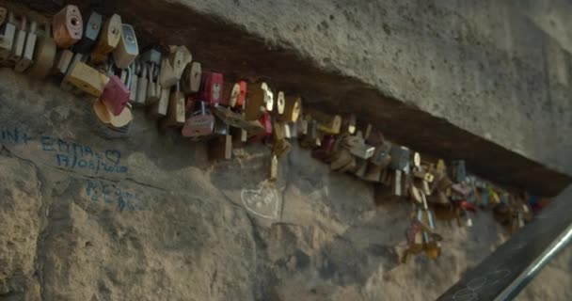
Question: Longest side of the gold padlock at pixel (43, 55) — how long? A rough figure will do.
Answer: roughly 0.06 m

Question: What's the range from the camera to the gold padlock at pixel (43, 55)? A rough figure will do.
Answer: roughly 1.17 m

